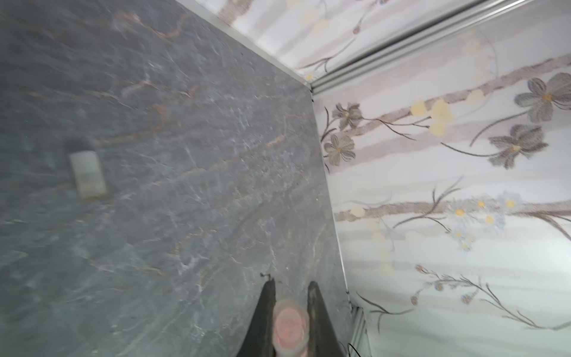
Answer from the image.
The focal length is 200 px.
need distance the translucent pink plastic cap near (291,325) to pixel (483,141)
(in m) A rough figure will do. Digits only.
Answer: 0.65
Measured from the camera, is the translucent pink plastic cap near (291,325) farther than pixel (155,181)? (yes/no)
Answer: no
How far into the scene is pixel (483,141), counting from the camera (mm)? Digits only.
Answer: 491
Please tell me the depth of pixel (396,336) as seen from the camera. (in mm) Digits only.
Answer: 646
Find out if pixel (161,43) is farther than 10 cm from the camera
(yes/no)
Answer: yes
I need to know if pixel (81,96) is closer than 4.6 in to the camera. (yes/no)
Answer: no
